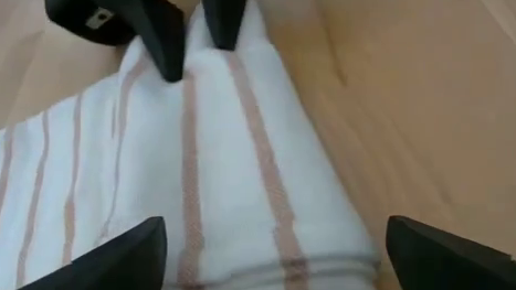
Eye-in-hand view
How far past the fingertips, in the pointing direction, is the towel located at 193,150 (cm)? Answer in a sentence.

The gripper's remaining advance to be level with the towel located at 193,150 is 6.2 cm.

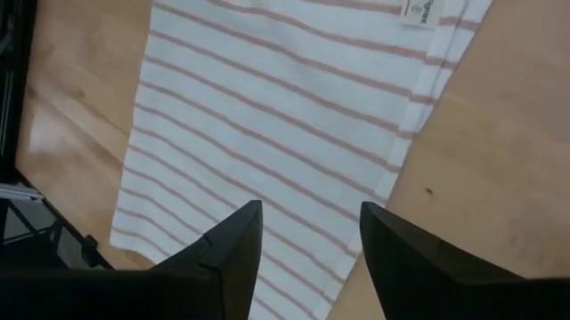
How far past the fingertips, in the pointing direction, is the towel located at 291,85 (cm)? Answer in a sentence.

The gripper's remaining advance to be level with the towel located at 291,85 is 21.5 cm.

